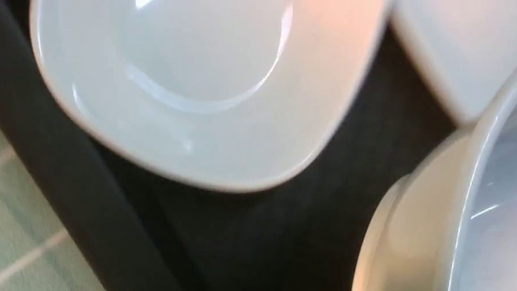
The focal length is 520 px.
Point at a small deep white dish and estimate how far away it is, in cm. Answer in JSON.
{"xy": [209, 84], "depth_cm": 21.3}
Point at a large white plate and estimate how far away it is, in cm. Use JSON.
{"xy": [468, 38], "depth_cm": 23.5}
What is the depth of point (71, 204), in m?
0.192
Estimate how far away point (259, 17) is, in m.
0.212
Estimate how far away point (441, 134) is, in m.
0.241
